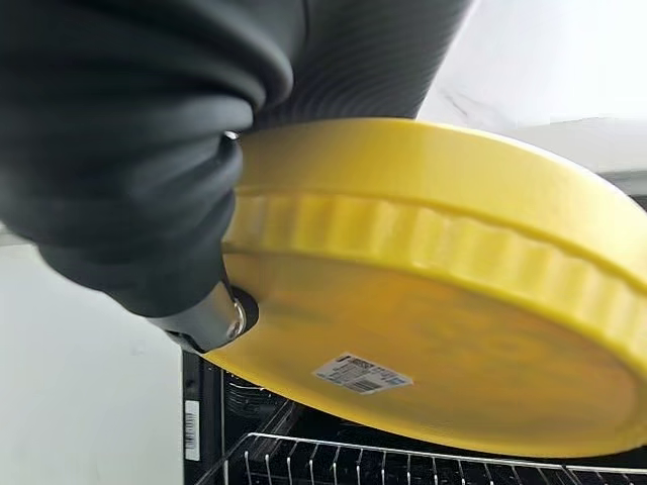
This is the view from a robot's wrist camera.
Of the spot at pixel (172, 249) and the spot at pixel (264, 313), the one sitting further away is the spot at pixel (264, 313).
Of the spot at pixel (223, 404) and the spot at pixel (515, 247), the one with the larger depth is the spot at pixel (223, 404).
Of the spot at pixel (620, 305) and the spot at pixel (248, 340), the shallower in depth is the spot at pixel (620, 305).
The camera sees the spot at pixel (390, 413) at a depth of 20.2 centimeters.
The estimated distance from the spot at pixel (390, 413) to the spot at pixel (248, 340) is 11.0 centimeters.
